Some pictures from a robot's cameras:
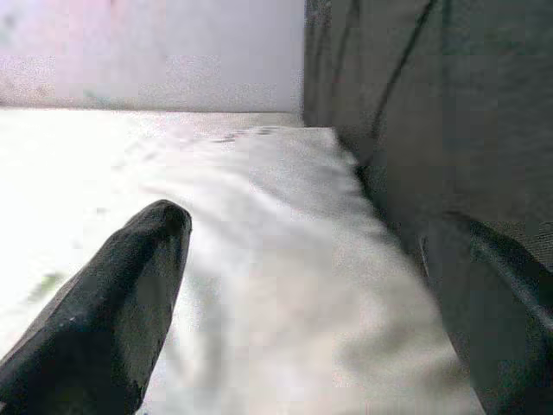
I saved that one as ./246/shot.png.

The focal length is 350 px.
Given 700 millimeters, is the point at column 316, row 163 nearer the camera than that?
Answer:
yes
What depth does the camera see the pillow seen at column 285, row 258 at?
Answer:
The pillow seen at column 285, row 258 sits about 226 millimeters away.
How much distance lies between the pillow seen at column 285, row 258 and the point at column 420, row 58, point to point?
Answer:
203 millimeters or so.
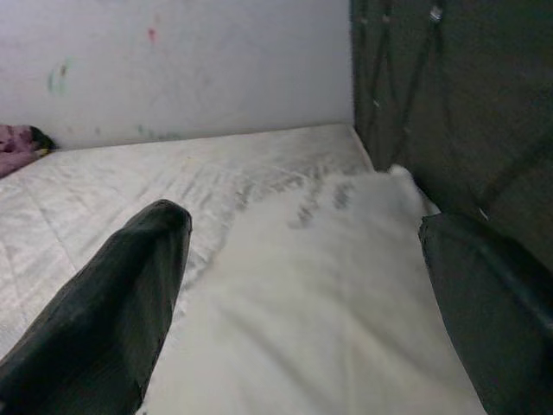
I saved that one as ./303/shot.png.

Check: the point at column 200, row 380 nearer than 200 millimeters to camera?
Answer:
no
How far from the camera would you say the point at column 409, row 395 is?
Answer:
It's 209 millimeters away.
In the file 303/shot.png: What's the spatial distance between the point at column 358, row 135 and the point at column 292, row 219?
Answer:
It comes to 825 millimeters.
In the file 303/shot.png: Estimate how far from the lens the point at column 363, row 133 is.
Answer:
Looks like 1056 millimeters.
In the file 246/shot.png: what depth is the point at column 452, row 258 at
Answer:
I'd estimate 89 millimeters.
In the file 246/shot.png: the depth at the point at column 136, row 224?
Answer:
81 millimeters.
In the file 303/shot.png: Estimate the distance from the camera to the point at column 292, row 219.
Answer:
That's 411 millimeters.
